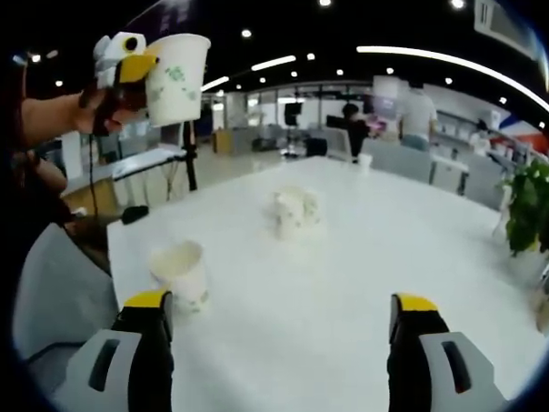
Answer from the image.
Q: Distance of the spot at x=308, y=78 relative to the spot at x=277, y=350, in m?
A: 6.135 metres
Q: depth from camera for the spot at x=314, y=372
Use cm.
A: 15.0 centimetres
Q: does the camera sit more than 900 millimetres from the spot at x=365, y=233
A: no
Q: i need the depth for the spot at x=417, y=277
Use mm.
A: 261 millimetres
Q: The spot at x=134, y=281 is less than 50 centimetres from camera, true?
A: yes
